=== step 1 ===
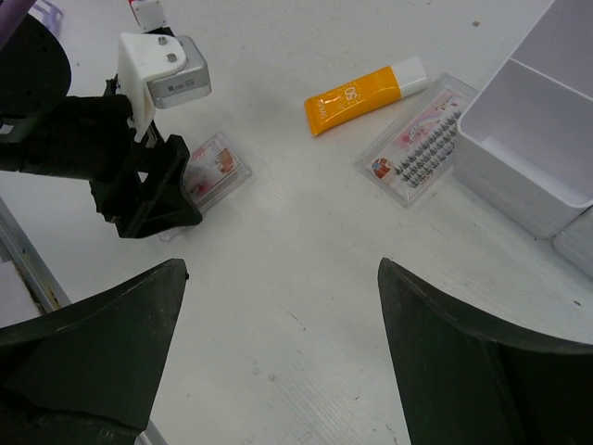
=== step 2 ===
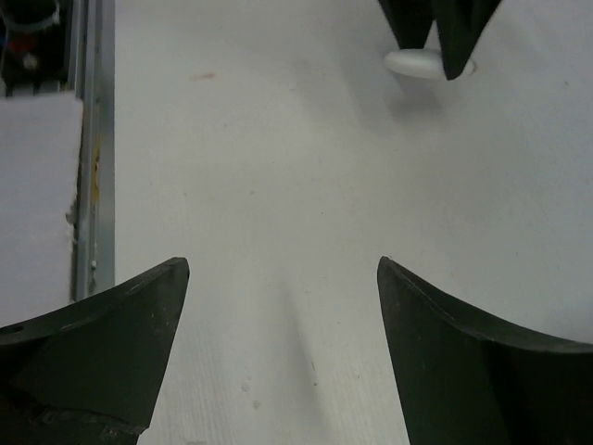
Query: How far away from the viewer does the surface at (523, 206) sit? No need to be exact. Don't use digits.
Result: thirty-six centimetres
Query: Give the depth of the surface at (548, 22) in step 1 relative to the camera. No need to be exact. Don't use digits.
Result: twenty-two centimetres
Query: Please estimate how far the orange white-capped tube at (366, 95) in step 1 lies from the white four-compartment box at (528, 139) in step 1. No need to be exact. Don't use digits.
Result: fourteen centimetres
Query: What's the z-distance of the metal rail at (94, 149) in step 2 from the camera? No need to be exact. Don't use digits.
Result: thirty-nine centimetres
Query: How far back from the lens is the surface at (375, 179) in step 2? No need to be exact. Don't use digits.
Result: thirty-seven centimetres
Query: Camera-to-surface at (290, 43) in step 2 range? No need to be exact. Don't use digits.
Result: forty-six centimetres
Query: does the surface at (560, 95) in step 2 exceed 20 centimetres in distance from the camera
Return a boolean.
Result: true
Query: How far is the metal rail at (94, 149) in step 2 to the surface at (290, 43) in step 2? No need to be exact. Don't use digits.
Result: twenty-seven centimetres
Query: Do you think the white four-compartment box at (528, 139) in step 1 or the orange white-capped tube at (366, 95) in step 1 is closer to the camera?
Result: the white four-compartment box
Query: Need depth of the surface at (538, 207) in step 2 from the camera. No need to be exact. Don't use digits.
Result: thirty-six centimetres
